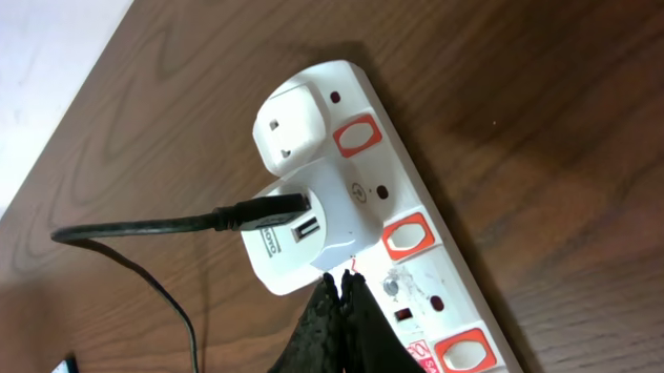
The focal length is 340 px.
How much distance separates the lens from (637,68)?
0.129 metres

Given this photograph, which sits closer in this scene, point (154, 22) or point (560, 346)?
point (560, 346)

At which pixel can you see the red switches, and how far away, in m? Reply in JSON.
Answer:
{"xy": [406, 239], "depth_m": 0.156}

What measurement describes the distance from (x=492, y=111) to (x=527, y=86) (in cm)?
1.7

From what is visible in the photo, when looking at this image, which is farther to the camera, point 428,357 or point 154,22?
point 154,22

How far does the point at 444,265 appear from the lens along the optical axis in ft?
0.492

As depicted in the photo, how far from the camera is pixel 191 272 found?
0.289 m

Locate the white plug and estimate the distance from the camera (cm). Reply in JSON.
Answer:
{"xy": [296, 234], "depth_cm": 14.6}

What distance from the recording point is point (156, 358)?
32.3cm

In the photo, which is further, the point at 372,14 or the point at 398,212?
the point at 372,14

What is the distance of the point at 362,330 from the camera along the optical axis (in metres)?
0.066

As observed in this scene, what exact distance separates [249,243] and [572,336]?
0.146 m

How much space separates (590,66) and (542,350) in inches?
4.75

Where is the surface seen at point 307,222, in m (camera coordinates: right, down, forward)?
(-0.010, 0.015, 0.143)

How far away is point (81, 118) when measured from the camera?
0.406 metres

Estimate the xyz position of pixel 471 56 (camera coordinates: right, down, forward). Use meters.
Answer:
(0.066, -0.062, 0.161)

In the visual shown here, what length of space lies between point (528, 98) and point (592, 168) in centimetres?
3.8

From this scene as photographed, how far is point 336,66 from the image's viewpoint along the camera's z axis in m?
0.177

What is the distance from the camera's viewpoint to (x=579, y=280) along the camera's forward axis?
0.459 ft
